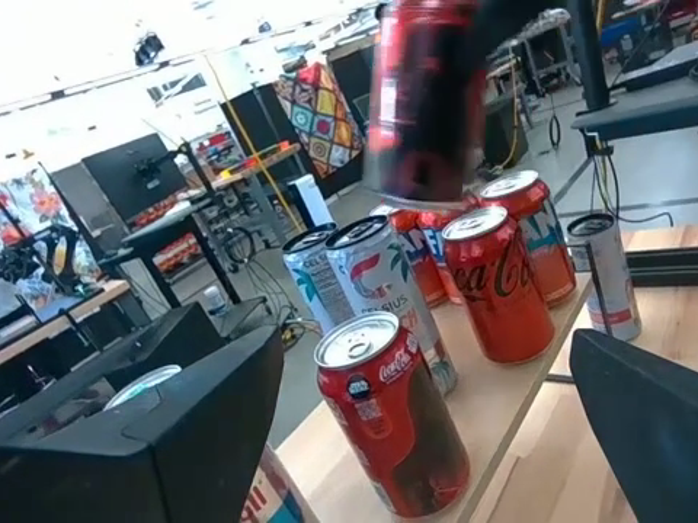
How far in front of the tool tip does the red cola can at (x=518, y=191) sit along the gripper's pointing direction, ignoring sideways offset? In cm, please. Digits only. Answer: 31.6
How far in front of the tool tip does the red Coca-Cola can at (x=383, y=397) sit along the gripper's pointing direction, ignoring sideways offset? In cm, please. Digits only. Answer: 12.2
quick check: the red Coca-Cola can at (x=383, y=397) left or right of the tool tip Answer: left
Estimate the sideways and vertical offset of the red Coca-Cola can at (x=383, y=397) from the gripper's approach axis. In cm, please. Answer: 1.2 left, 10.1 down
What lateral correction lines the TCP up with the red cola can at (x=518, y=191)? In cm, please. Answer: 10.6 right
